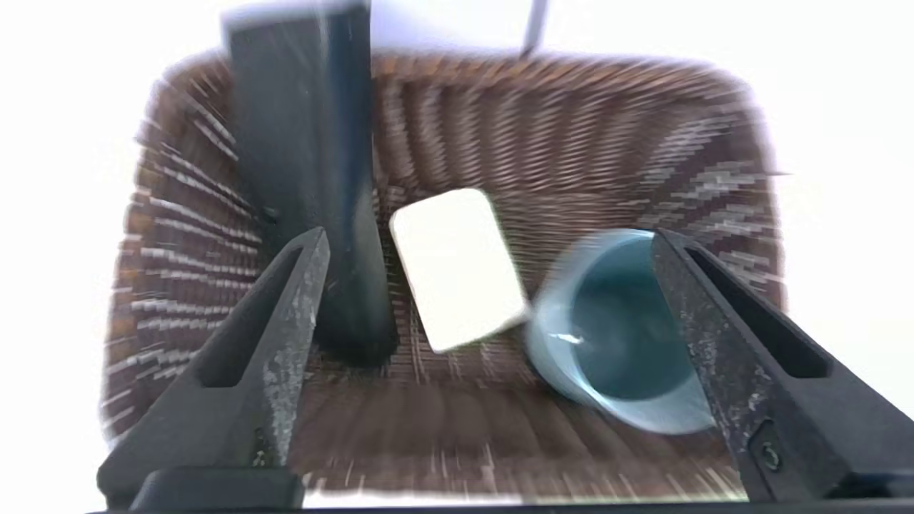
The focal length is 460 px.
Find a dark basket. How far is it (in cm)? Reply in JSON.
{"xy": [601, 145], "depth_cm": 27.8}
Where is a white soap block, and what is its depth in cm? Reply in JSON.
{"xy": [452, 248], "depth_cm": 28.6}
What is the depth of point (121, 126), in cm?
35.2
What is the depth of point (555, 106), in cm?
24.7
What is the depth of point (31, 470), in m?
0.286
